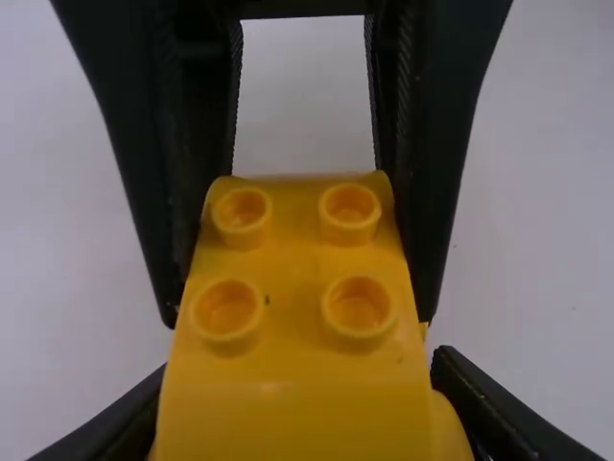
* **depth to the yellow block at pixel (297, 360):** 4.9 centimeters
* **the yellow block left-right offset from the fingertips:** 0.3 centimeters to the left
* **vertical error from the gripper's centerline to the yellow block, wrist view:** 3.7 centimeters up
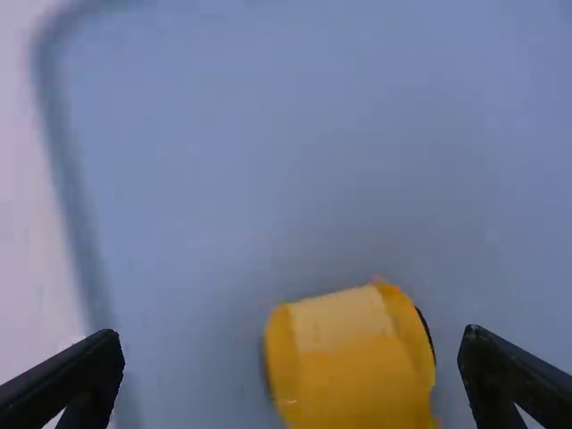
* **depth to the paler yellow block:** 11.1 centimeters
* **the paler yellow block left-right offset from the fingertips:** 2.0 centimeters to the right
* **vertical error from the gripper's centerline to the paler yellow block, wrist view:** 1.8 centimeters down
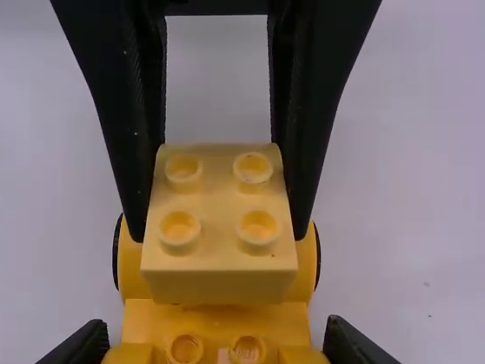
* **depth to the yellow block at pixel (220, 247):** 7.2 centimeters
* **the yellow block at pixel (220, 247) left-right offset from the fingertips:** 0.1 centimeters to the right
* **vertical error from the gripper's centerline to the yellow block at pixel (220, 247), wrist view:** 3.5 centimeters up
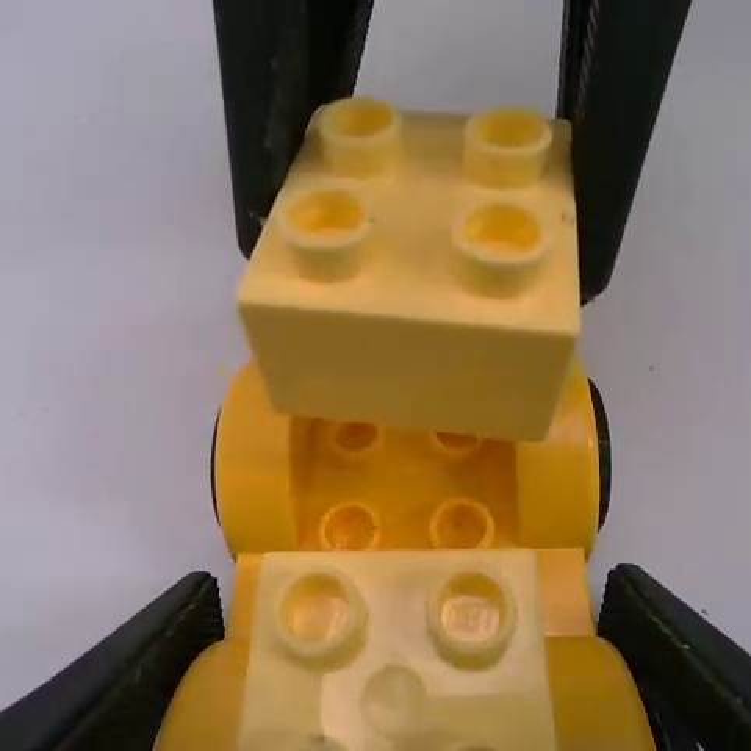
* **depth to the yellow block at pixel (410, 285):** 5.9 centimeters
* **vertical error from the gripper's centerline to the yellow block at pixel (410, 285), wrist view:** 5.5 centimeters up
